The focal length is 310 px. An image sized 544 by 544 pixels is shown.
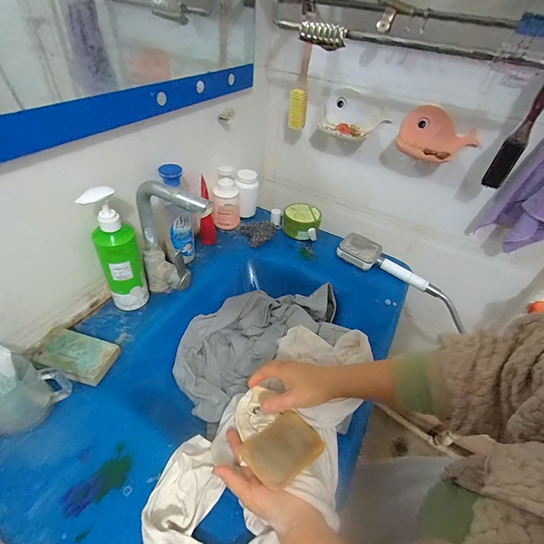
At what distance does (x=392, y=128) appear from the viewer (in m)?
0.703

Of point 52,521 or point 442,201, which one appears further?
point 442,201

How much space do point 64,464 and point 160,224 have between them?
0.435 metres

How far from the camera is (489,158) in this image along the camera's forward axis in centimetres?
63.7

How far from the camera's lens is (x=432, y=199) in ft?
2.447

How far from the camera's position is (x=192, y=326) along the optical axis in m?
0.648

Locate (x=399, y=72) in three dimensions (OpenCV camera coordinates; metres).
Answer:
(0.259, -0.406, 0.624)

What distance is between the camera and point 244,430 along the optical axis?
0.433m

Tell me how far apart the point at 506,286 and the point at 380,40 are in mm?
652

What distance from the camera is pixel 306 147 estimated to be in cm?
84.5

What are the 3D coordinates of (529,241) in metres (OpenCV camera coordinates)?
(0.537, -0.063, 0.642)

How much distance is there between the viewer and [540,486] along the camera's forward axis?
20.2 cm

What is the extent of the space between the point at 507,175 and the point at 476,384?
19.86 inches

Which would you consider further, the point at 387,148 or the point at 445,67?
the point at 387,148

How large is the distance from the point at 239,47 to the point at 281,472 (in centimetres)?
88.7

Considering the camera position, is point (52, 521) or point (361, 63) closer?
point (52, 521)

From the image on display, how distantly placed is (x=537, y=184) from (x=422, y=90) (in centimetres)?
29.4

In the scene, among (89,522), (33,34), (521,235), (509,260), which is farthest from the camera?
(33,34)

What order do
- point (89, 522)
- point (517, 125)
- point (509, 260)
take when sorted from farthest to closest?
point (509, 260)
point (517, 125)
point (89, 522)

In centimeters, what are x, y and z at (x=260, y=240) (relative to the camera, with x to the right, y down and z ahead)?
(-3.0, -7.9, 76.7)

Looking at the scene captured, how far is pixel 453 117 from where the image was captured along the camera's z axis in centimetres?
62.2

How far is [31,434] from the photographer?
42.5cm

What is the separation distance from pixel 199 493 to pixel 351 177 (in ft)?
2.471
